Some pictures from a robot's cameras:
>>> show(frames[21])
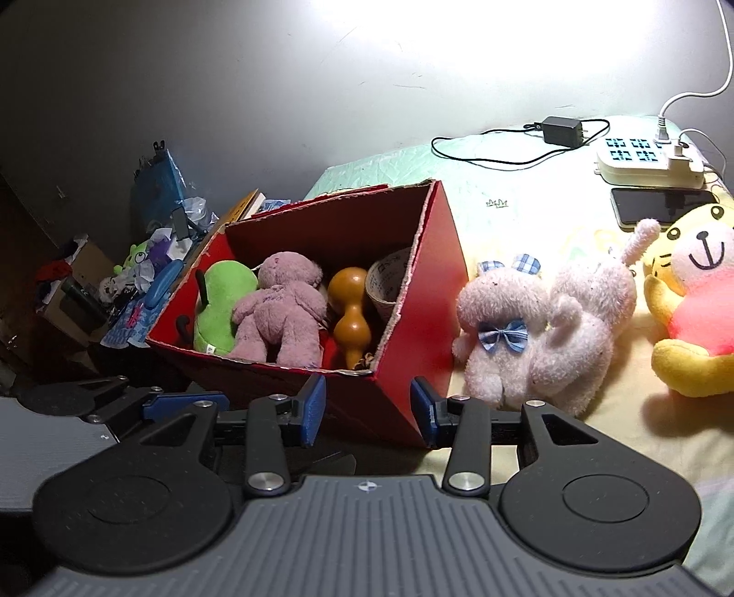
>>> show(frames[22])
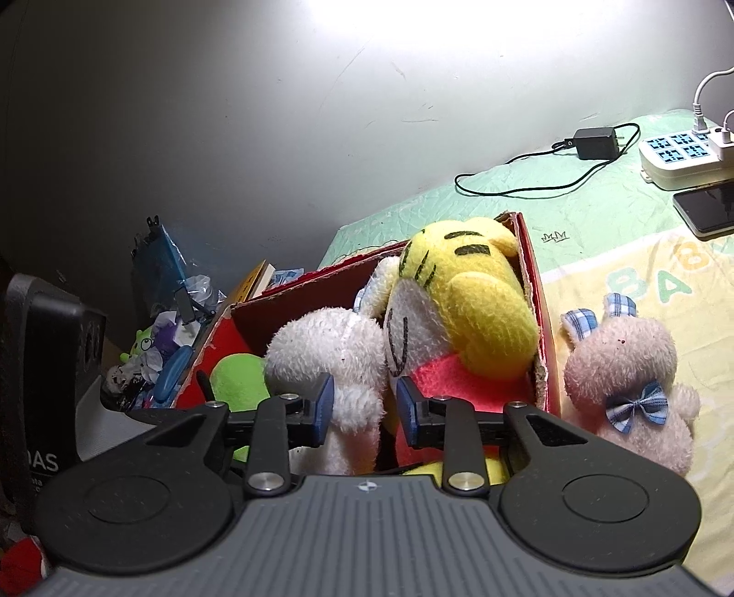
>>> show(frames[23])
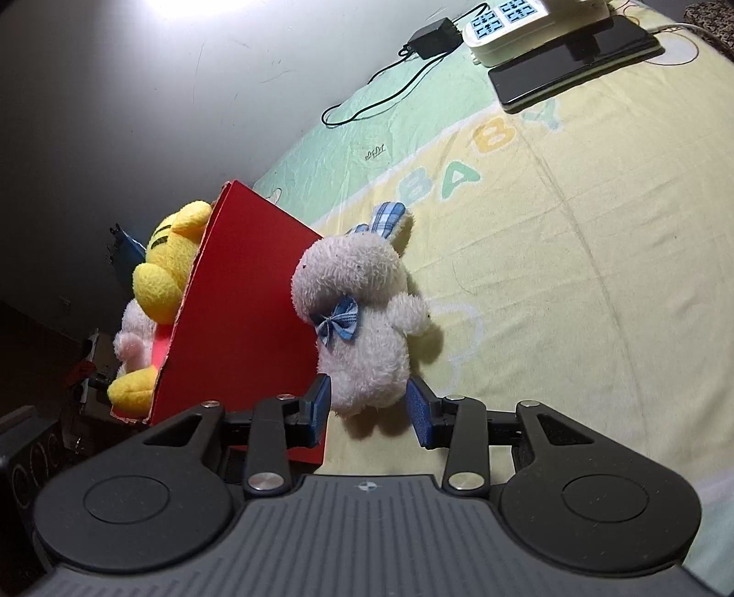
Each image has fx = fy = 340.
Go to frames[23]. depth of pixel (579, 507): 4.3 cm.
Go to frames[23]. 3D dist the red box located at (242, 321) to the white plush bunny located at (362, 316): 8.4 cm.
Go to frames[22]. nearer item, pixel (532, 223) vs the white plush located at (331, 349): The white plush located at (331, 349).
